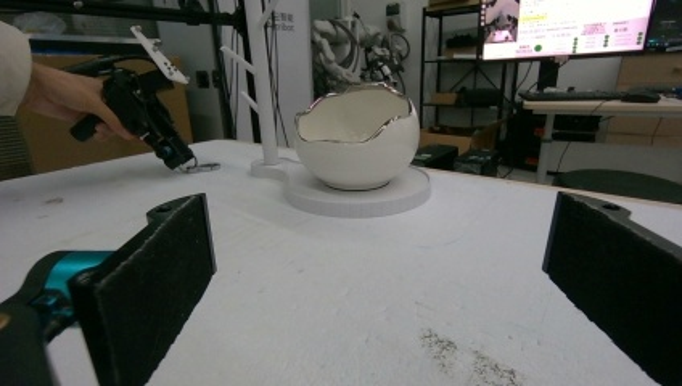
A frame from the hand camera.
Operator: How much more remote from the camera is the spot at (84, 188) than the spot at (359, 280), in millimeters? Just the number.
Robot: 226
Operator: How much more remote from the camera is the spot at (225, 234) than the spot at (132, 298), in millimeters? Just the number.
Robot: 247
Operator: How much more remote from the camera is the spot at (100, 124) than the spot at (311, 316), in millimeters? Just the number.
Robot: 271
Operator: How far from the camera would you say the spot at (642, 82) is, in millimeters? Just the number.
Robot: 1912
Operator: Distance of the spot at (100, 124) relative to the spot at (359, 280), in millimeters? Just the number.
Robot: 438
